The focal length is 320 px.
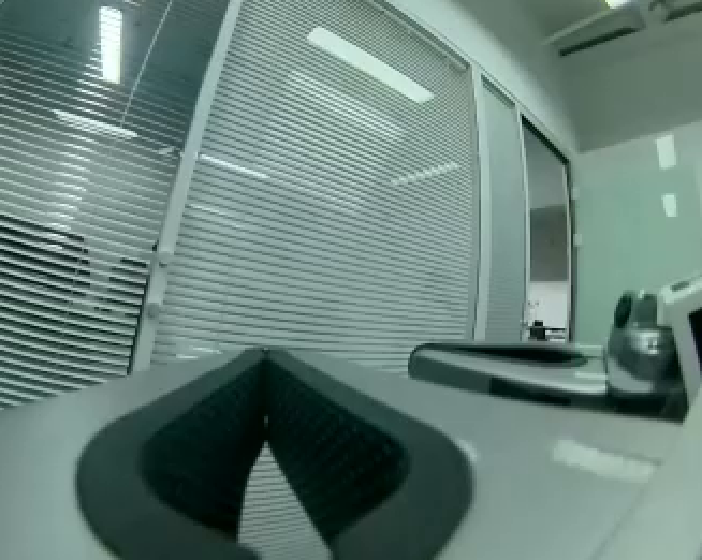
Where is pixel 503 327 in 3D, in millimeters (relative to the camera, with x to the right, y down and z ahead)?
(723, 240, 1576)

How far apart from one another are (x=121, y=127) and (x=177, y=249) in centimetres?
31.2

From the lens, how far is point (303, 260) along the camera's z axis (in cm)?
86.3

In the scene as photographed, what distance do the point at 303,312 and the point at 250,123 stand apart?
0.526 meters

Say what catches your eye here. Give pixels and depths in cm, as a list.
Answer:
- knob (157, 264): 60.8 cm

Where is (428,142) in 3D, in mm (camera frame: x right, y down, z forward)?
(326, -531, 1230)

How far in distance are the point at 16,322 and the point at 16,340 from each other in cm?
3.5

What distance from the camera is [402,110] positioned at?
1.141 meters

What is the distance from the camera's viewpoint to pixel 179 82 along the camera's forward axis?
2.006ft

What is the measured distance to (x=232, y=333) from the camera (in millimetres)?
743

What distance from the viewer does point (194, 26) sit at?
615 mm

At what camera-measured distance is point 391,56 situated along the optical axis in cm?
112.5

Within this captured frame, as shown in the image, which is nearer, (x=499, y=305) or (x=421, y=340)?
(x=421, y=340)

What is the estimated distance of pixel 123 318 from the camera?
58.1 cm

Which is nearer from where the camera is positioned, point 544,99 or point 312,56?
point 312,56

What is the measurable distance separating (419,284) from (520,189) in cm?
107.8

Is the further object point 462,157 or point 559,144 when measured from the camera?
point 559,144

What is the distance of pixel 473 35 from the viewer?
163.3 centimetres
